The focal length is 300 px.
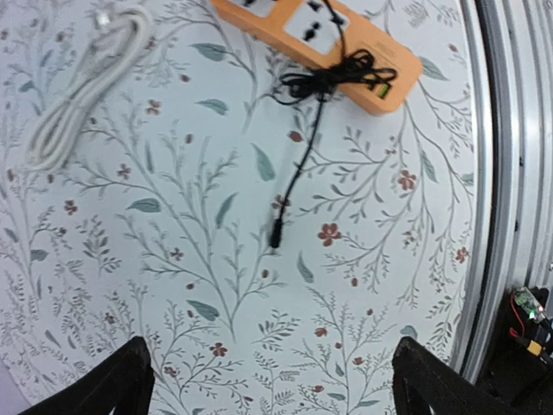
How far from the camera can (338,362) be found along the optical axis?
10.84 inches

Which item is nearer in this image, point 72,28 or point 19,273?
point 72,28

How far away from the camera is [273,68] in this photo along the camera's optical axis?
0.704 ft

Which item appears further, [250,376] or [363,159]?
[250,376]

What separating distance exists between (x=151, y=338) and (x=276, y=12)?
0.321 m

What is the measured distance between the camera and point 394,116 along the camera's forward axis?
217 mm

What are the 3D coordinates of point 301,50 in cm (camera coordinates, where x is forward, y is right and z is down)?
(18.2, 1.7, -10.4)

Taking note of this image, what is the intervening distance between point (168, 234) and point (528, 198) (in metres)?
0.341

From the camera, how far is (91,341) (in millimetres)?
296

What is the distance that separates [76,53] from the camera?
0.217 metres

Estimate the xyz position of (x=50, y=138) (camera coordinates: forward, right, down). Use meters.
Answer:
(0.238, -0.225, -0.068)

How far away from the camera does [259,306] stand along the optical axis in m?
0.264

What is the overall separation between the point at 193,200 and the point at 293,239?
0.089 meters

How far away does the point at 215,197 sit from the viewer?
242 mm

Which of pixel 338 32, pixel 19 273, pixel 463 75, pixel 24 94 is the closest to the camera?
pixel 338 32

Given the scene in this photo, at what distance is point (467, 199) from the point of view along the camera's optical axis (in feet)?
0.748

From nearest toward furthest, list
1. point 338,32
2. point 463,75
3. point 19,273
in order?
point 338,32, point 463,75, point 19,273

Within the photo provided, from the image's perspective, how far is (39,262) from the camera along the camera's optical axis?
10.84 inches

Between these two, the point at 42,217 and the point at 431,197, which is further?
the point at 42,217

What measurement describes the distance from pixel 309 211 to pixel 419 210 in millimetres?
93

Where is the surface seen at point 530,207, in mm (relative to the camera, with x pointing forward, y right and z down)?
(224, 248, 1)

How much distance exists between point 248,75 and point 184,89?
0.173ft

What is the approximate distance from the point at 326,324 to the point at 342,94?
200 mm
